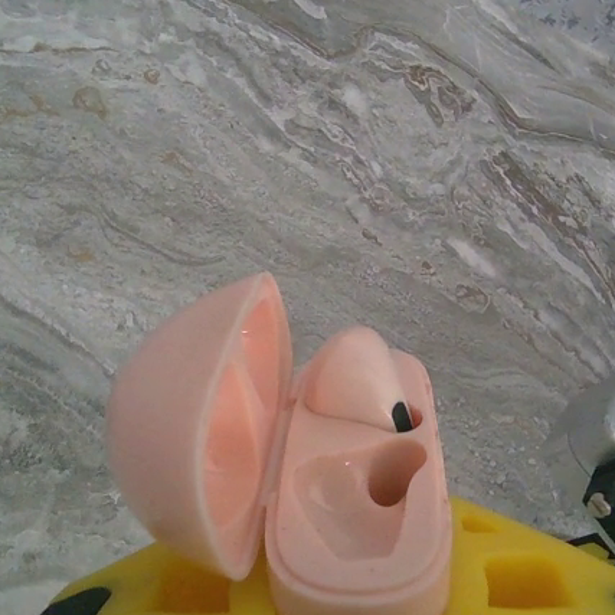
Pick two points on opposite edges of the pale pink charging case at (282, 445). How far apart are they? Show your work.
True size ≈ 4.3 cm
Edge pixels: (154, 331), (449, 594)
Apparent size = √((449 − 154)² + (594 − 331)²) = 395 px
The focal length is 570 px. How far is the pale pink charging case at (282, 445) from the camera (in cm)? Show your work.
Depth = focal length × true size ÷ apparent size = 570 × 4.3 ÷ 395 = 6.2 cm
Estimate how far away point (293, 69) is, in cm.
30.6
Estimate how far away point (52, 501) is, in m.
0.178
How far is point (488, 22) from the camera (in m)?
0.422
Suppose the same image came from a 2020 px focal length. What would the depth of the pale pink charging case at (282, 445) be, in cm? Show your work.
Depth = focal length × true size ÷ apparent size = 2020 × 4.3 ÷ 395 = 22.0 cm
